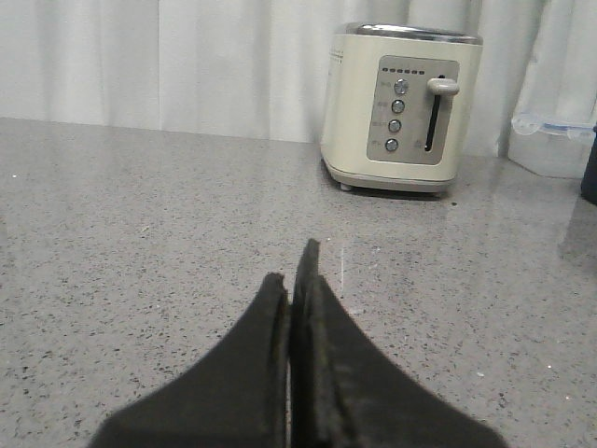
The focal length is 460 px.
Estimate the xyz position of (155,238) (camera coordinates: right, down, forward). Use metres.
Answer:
(-0.119, 0.028, 0.382)

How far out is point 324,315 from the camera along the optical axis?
0.091 metres

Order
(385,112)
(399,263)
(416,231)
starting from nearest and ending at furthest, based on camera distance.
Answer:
1. (399,263)
2. (416,231)
3. (385,112)

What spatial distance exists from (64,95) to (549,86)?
0.754m

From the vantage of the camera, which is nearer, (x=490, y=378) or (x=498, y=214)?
(x=490, y=378)

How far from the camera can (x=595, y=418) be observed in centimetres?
23.0

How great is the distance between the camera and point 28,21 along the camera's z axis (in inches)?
27.24

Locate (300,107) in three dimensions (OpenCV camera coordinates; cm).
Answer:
(0.3, -16.0, 75.4)

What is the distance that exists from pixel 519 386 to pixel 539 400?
0.038ft

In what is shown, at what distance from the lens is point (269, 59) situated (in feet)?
2.373

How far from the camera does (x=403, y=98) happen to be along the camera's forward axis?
48.2cm

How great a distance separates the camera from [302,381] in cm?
8.6

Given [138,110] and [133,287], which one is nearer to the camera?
[133,287]

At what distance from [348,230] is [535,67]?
46.6 cm

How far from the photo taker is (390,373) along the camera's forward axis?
72 mm

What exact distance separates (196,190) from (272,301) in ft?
1.365

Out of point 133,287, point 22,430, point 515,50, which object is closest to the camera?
point 22,430

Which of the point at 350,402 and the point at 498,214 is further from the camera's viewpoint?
the point at 498,214

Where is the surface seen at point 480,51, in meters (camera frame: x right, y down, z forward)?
(0.189, -0.159, 0.483)

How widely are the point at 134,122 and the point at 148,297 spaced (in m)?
0.519

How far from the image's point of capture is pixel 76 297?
0.294 meters

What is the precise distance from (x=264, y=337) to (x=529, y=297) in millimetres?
314

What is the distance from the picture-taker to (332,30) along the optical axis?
70.7 cm
